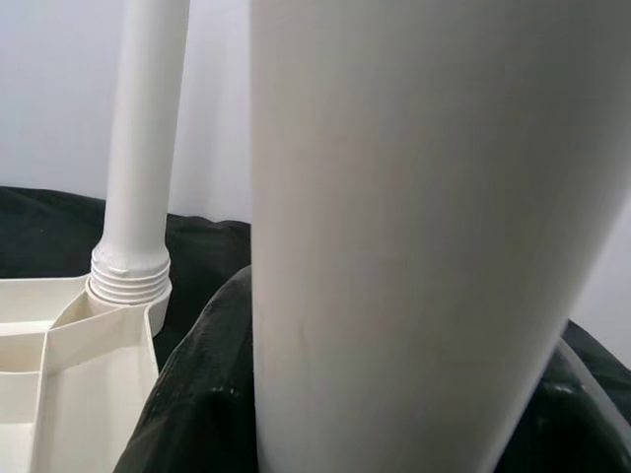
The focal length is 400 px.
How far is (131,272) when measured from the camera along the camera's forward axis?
0.27 metres

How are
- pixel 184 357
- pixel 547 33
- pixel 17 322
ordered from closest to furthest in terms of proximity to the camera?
pixel 547 33
pixel 184 357
pixel 17 322

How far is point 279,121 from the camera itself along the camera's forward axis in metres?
0.05

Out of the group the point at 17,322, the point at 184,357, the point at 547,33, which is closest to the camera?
the point at 547,33

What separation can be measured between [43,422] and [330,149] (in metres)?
0.26

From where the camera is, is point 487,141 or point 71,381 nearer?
point 487,141

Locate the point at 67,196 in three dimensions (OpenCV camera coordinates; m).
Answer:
(-0.278, -0.039, 0.449)

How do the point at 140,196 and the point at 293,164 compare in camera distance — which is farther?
the point at 140,196

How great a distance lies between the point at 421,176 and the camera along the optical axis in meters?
0.05

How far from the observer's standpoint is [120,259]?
27.1 cm

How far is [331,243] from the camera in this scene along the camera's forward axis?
5.1 cm

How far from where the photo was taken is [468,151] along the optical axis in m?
0.04

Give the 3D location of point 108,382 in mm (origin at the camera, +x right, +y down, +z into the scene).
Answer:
(-132, 97, 256)

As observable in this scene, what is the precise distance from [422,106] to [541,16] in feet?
0.05

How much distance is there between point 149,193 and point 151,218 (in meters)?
0.02

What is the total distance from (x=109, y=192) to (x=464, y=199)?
26.8cm

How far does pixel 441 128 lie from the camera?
1.72 inches

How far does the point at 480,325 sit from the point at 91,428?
24.9 centimetres

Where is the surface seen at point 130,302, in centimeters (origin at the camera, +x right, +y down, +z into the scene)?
(-12.4, 4.8, 27.1)

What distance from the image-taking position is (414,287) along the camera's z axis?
0.05 meters

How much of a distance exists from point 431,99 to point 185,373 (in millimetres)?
50

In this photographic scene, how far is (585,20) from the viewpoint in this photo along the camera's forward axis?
0.04 meters

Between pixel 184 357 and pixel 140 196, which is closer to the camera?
pixel 184 357
